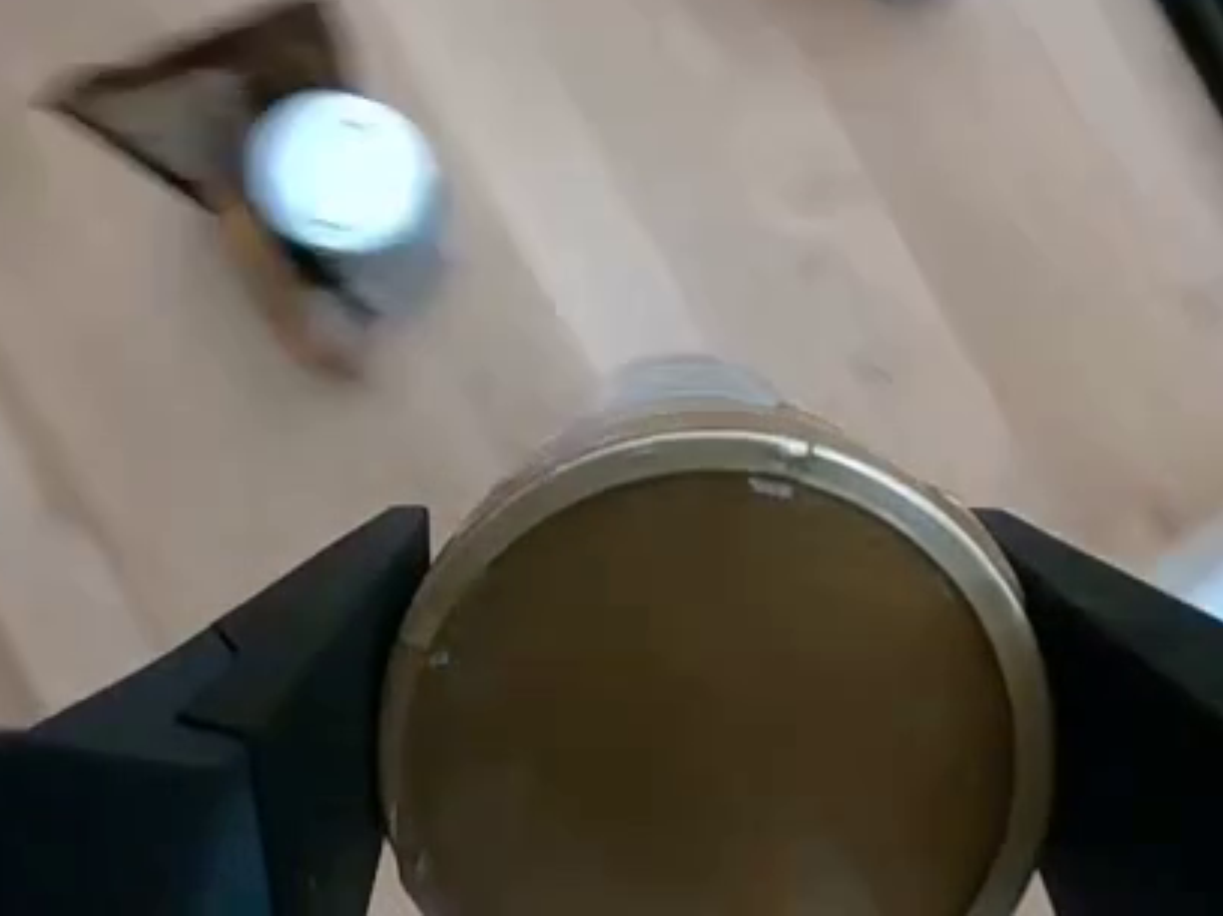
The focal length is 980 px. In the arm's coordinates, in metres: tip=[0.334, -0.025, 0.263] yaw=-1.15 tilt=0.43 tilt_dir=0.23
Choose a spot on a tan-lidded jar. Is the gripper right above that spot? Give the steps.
Tan-lidded jar: at (713, 647)
Spot straight below the gripper: (703, 546)
Offset right in the picture ≈ -0.005 m
Offset up in the picture ≈ -0.004 m
Picture right, in the arm's axes = (cos(yaw), sin(yaw)) = (cos(-1.15), sin(-1.15)) = (0.408, -0.913)
Picture up, in the arm's axes = (-sin(yaw), cos(yaw)) = (0.913, 0.408)
Move = offset right * picture right + offset up * picture up = -0.005 * (0.408, -0.913) + (-0.004) * (0.913, 0.408) = (-0.006, 0.003) m
Target = tip + move = (0.334, -0.025) + (-0.006, 0.003) = (0.328, -0.022) m
Distance to move = sqrt((-0.006)^2 + 0.003^2) = 0.007 m
Lined up (within 0.02 m)? 0.007 < 0.02, so yes
